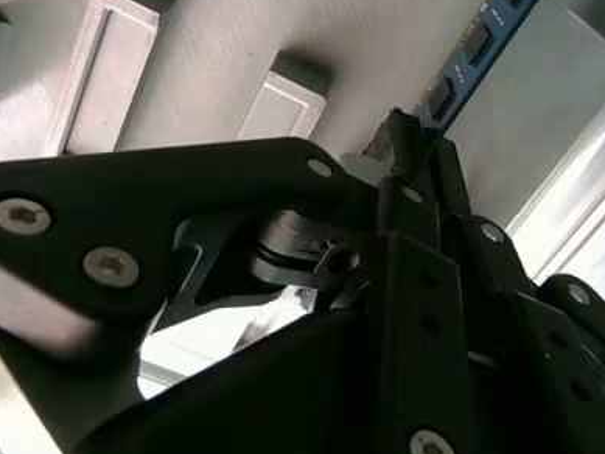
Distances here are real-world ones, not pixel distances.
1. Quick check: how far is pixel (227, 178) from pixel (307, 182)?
1.6 cm
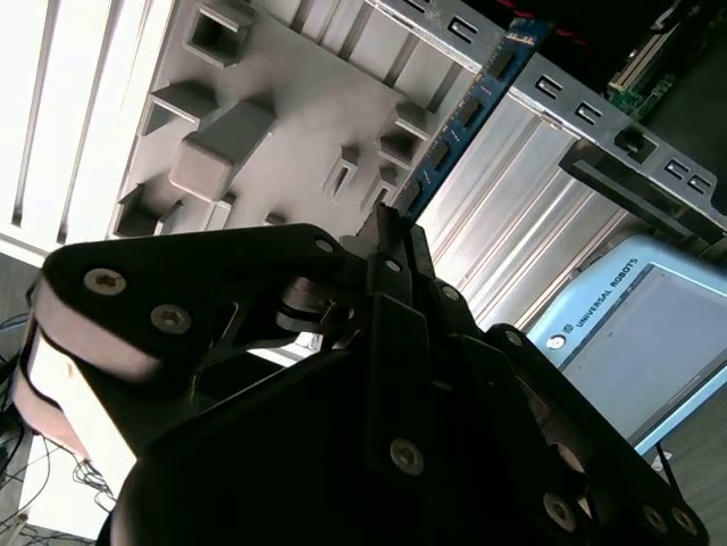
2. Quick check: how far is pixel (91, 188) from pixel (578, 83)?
38.6 cm
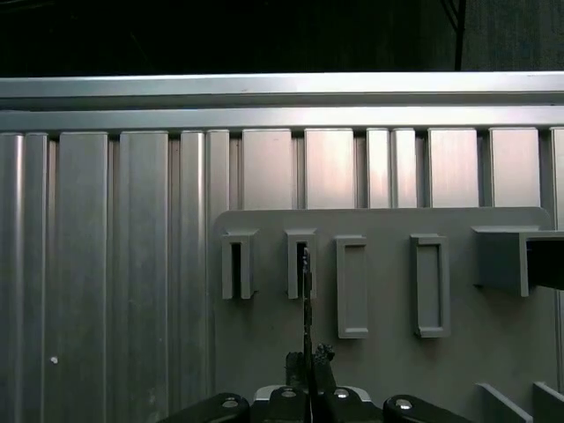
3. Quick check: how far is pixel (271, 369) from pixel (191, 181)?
12.6 cm
